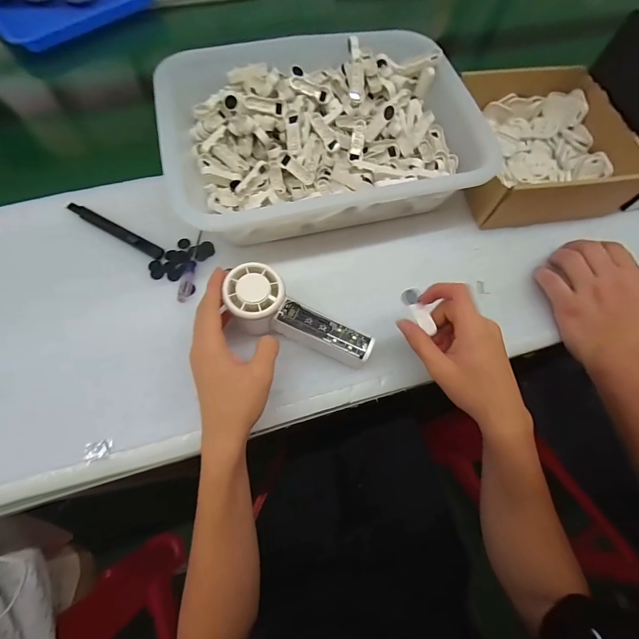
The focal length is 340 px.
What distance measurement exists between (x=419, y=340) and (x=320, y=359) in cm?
9.9

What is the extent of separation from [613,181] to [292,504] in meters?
0.564

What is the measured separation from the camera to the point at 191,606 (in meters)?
0.286

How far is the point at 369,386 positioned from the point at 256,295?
0.145 metres

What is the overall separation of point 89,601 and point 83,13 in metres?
0.923

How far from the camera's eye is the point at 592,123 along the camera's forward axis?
44.9 cm

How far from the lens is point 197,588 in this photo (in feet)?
0.933

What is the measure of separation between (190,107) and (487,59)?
872mm

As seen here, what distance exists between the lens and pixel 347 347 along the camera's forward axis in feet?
1.058

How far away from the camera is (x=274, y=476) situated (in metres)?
0.426

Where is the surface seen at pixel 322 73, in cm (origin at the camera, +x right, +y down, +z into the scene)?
(0.3, -32.1, 44.0)

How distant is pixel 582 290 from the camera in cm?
35.7

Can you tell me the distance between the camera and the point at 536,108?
47.6 centimetres

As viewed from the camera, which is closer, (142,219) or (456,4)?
(142,219)

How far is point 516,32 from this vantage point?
835mm

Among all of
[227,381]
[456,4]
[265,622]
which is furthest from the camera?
[456,4]

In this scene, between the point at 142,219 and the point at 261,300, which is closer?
the point at 261,300

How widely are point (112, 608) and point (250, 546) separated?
0.370m

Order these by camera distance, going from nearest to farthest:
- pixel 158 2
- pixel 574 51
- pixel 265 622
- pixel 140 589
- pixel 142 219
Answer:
pixel 265 622, pixel 142 219, pixel 140 589, pixel 158 2, pixel 574 51

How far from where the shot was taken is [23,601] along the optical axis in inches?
17.05

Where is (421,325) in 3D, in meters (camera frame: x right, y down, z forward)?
(0.096, 0.005, 0.317)

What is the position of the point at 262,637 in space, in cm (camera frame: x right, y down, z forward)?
(-5.7, 32.1, 34.1)

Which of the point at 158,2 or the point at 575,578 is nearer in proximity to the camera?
the point at 575,578
